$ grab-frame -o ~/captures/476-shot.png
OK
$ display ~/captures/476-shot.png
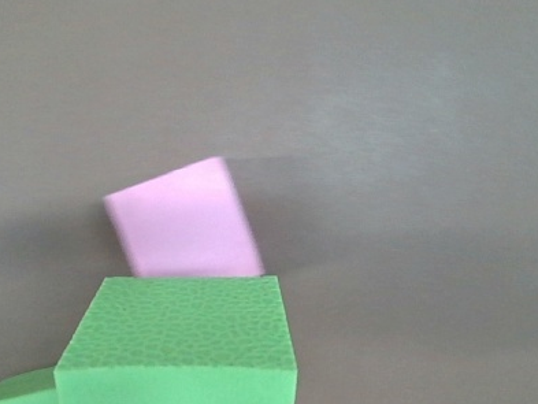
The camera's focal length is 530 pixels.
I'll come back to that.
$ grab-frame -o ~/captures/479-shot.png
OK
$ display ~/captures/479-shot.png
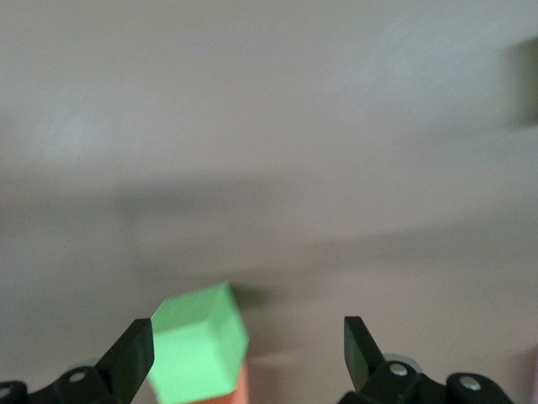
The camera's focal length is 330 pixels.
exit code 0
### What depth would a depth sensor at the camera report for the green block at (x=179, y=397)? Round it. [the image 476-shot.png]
13 centimetres

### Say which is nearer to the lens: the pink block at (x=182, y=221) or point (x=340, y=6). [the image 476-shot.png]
The pink block at (x=182, y=221)

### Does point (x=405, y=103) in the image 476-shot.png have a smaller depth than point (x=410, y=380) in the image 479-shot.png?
No

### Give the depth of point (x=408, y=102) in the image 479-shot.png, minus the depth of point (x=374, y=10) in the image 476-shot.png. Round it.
-8 centimetres

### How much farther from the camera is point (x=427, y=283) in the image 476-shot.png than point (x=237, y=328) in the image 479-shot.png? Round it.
5 centimetres

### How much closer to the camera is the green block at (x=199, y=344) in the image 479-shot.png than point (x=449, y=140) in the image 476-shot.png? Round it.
10 centimetres

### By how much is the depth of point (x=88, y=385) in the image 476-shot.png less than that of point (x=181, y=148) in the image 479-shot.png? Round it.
13 centimetres

